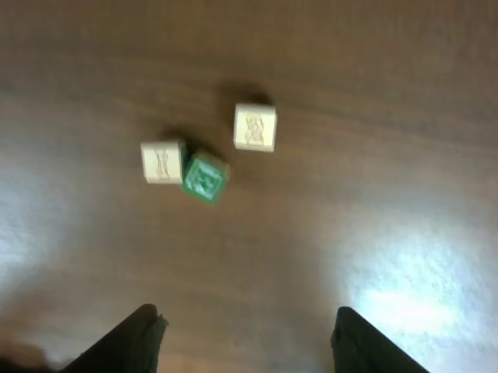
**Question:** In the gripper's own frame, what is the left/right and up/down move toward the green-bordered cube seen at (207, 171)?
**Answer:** 31 millimeters to the left, 31 millimeters down.

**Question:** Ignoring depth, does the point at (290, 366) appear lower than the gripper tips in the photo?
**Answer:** Yes.

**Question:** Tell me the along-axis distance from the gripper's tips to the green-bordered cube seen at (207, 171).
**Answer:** 196 millimeters.

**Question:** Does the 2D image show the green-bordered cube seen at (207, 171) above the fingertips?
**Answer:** Yes.

